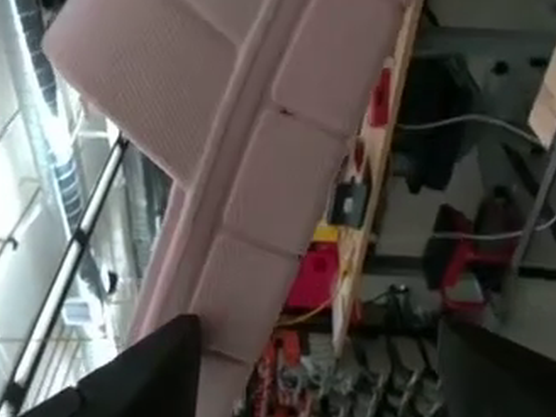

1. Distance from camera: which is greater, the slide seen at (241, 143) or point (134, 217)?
Point (134, 217).
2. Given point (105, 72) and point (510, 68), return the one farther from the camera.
Point (510, 68).
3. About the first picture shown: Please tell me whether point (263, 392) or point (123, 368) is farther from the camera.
Point (263, 392).
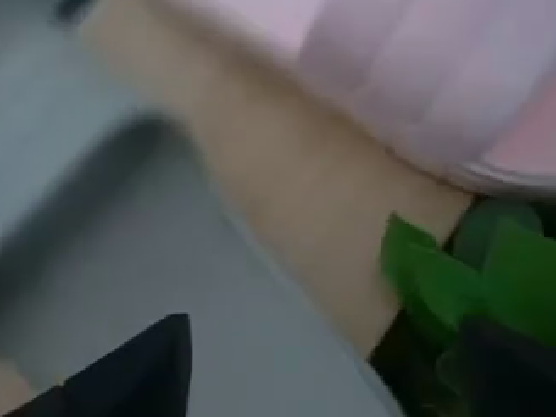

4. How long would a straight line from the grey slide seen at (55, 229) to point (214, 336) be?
About 0.07m.
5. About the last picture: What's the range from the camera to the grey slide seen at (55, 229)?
About 0.20m.
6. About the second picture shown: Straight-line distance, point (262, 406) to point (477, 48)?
About 0.14m.
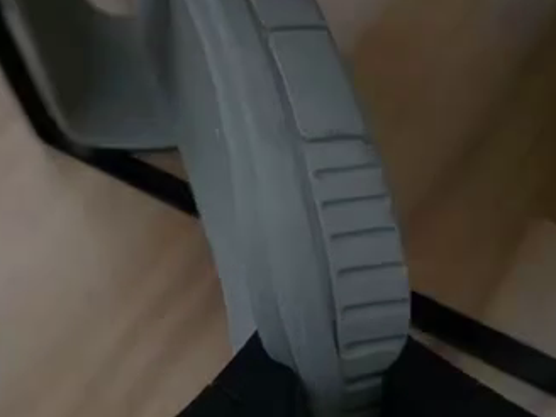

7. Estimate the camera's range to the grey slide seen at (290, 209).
About 0.08m.
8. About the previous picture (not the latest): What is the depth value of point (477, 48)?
About 0.17m.
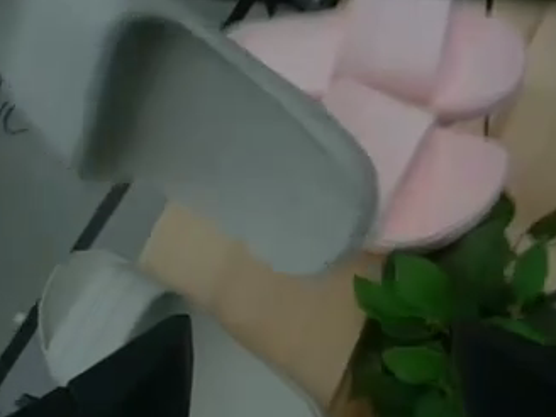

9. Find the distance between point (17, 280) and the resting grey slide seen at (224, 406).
About 1.77m.
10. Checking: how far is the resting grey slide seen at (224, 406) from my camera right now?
About 0.33m.
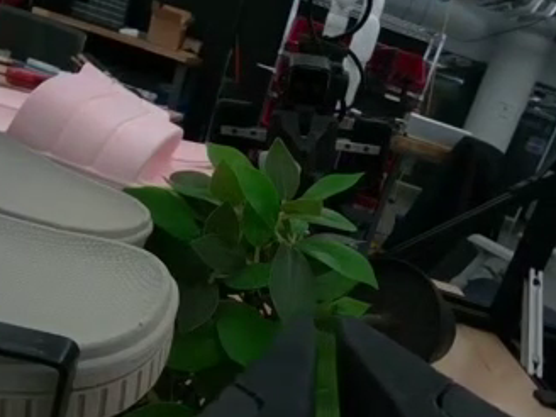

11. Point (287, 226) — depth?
About 0.28m.
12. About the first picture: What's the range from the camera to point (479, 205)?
About 2.91m.
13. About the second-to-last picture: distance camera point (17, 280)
About 1.87m.
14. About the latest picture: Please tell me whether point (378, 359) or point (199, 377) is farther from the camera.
Point (199, 377).
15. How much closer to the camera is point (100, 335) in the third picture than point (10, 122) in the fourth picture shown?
2.16m.
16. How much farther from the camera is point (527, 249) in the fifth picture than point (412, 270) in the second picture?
0.58m.
